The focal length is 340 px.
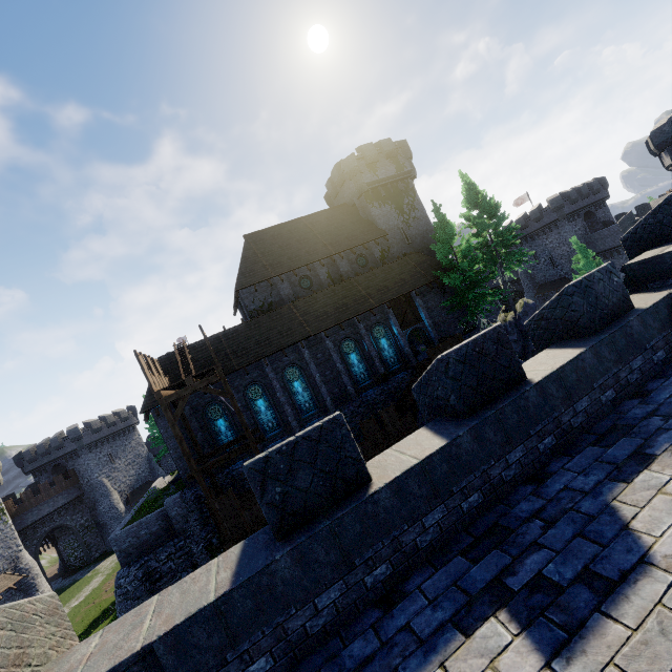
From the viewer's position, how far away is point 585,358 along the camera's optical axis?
211 inches

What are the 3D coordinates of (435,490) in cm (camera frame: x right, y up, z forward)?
(126, -196, 426)

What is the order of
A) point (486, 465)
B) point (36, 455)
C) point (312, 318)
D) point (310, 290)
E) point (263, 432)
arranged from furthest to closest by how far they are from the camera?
point (36, 455) > point (310, 290) > point (312, 318) > point (263, 432) > point (486, 465)

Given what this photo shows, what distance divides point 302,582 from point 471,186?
3326cm

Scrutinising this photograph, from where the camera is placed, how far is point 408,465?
4277 millimetres

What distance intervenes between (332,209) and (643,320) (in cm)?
3220

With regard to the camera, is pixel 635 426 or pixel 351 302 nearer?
pixel 635 426

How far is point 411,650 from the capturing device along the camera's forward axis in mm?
3125

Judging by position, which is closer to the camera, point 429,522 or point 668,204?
point 429,522

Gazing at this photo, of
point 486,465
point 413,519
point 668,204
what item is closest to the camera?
point 413,519

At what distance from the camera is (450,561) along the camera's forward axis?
154 inches

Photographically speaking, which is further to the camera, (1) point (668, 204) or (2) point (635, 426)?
(1) point (668, 204)

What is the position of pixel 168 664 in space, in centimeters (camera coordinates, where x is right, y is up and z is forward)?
(-159, -312, 319)

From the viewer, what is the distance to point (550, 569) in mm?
3246

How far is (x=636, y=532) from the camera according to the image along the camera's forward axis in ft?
10.6

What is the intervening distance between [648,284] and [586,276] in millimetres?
2334

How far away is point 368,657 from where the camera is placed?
10.7 feet

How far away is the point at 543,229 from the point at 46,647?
58426 mm

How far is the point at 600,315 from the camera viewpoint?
5.99m

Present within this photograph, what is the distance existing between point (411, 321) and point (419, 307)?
147cm

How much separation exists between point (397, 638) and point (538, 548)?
172 cm

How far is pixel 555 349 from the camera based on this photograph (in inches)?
239

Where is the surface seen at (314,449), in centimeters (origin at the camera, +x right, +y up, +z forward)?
(-27, -141, 416)
